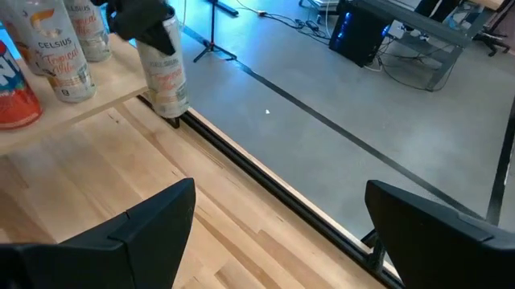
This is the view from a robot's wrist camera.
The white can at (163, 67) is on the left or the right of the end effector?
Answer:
left
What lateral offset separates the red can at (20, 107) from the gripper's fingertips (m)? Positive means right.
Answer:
-0.329
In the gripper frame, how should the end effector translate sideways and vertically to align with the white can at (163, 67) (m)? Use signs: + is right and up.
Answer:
-0.146, 0.030
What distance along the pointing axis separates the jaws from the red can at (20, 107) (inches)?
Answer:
9.3
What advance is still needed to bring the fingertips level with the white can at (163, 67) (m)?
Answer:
0.273
